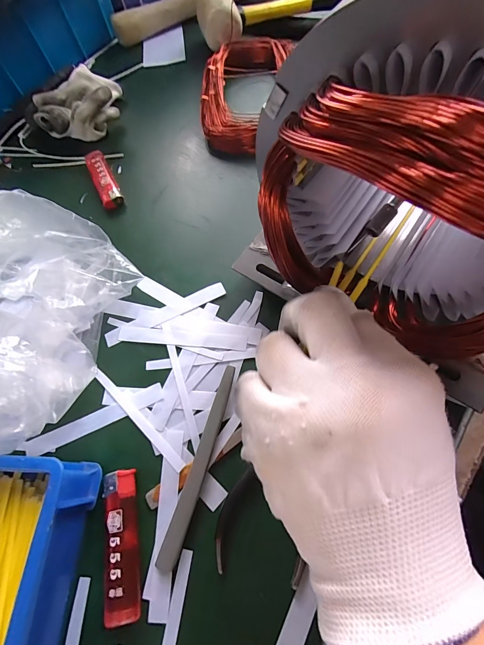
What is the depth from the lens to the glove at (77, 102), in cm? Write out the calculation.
Edges: (31, 97), (122, 97)
True size across the line of sight: about 10.8 cm
Apparent size = 122 - 31 = 91 px
Focal length: about 320 px
Distance = focal length * true size / apparent size = 320 * 10.8 / 91 = 38.0 cm
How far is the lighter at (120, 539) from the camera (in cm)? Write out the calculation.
Edges: (122, 470), (122, 626)
True size across the line of sight: about 10.0 cm
Apparent size = 626 - 470 = 156 px
Distance = focal length * true size / apparent size = 320 * 10.0 / 156 = 20.5 cm
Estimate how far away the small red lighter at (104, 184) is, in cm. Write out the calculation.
Edges: (92, 152), (116, 208)
True size across the line of sight: about 6.7 cm
Apparent size = sqrt((116 - 92)^2 + (208 - 152)^2) = 61 px
Distance = focal length * true size / apparent size = 320 * 6.7 / 61 = 35.1 cm
